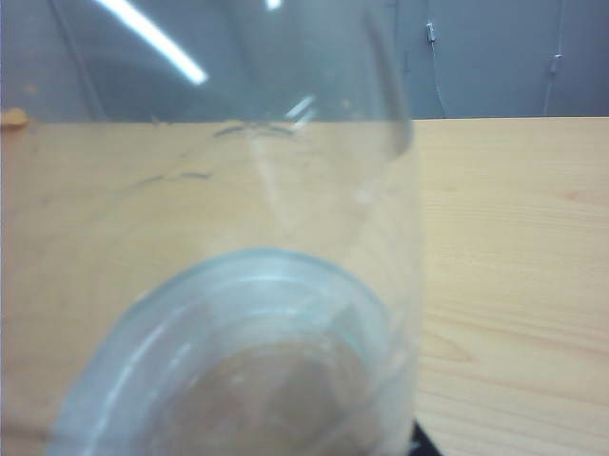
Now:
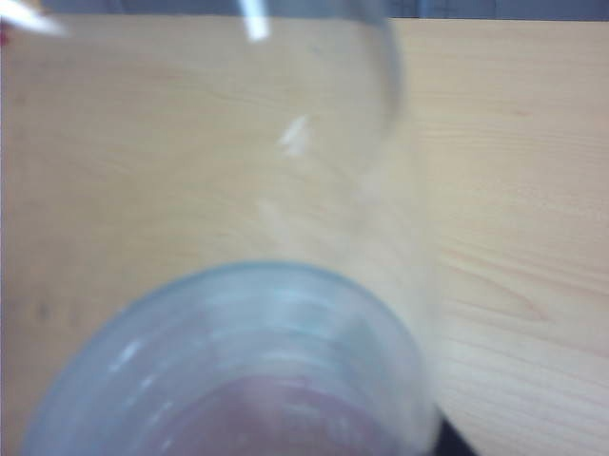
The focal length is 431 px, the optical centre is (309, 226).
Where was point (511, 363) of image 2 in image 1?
[439, 401]
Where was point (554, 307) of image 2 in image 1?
[478, 348]
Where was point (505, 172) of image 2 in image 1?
[436, 236]
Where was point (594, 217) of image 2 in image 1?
[513, 270]
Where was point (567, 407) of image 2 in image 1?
[491, 438]
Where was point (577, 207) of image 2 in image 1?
[498, 262]
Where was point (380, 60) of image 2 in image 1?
[331, 151]
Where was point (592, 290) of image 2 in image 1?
[512, 331]
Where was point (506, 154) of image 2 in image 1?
[437, 222]
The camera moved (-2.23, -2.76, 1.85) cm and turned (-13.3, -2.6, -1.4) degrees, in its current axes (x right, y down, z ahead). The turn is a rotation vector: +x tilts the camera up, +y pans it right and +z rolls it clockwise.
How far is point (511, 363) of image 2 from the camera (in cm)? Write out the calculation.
Same point in image 1: (439, 401)
Lens distortion: small
Without the rotation = (439, 401) rotated by (13.3, 2.6, 1.4) degrees = (449, 297)
Disparity in y = 297 - 363 = -66 px
Pixels from centre = 297 - 226 = 71 px
Depth = (focal length × move down - pixels from centre × move ahead) / disparity = (431 × (-2.76) - 71 × 1.85) / (-66) = (-1189.56 - 131.35) / (-66) = -1320.91 / (-66) = 20.0 cm
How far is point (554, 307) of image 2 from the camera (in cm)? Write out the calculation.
Same point in image 1: (478, 348)
Lens distortion: small
Without the rotation = (478, 348) rotated by (13.3, 2.6, 1.4) degrees = (492, 250)
Disparity in x = 492 - 554 = -62 px
Pixels from centre = 492 - 309 = 183 px
Depth = (focal length × move right - pixels from centre × move ahead) / disparity = (431 × (-2.23) - 183 × 1.85) / (-62) = (-961.13 - 338.55) / (-62) = -1299.68 / (-62) = 21.0 cm
